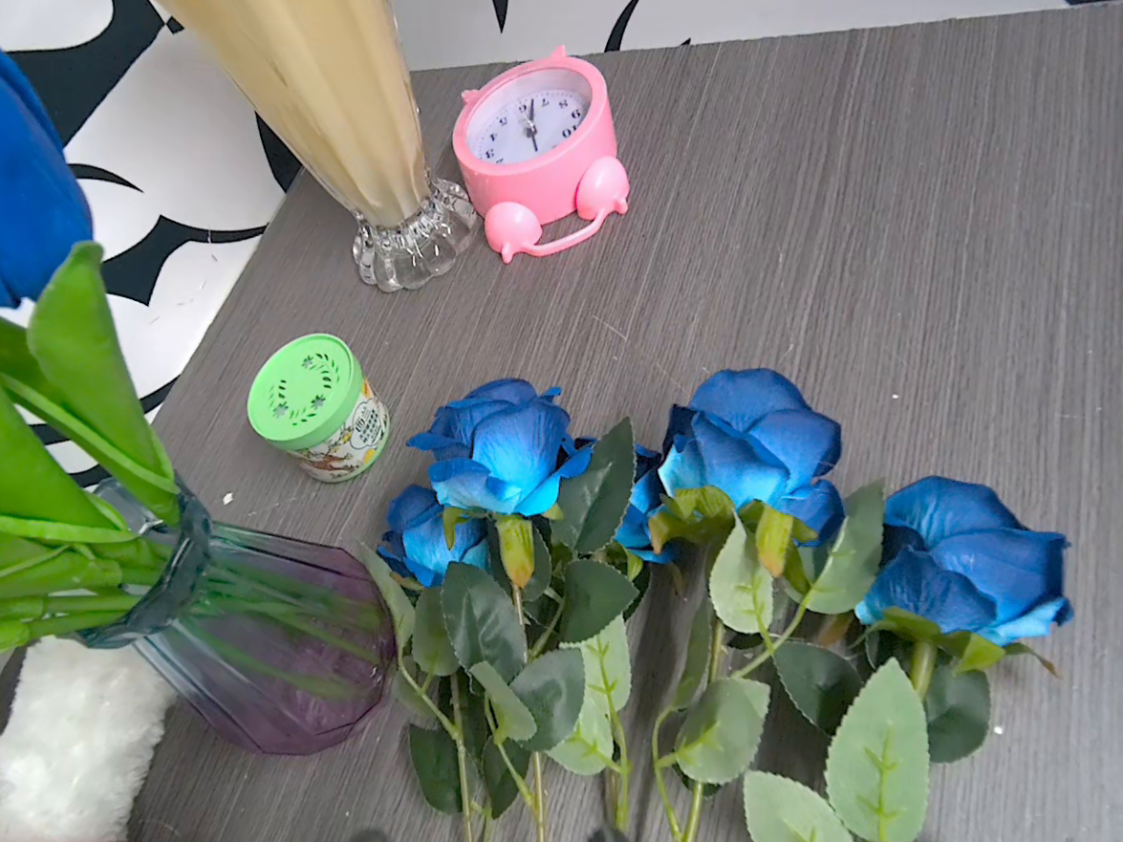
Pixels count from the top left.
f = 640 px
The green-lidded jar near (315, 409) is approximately 5.9cm in width.
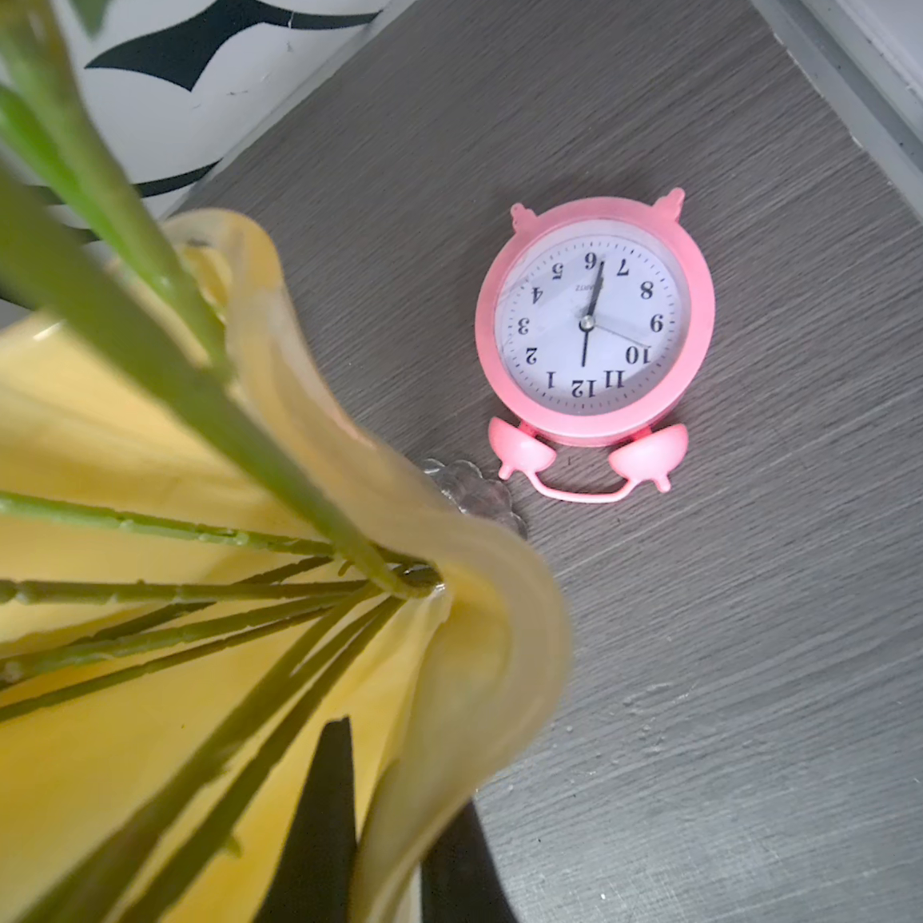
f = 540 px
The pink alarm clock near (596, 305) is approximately 10.0cm in width.
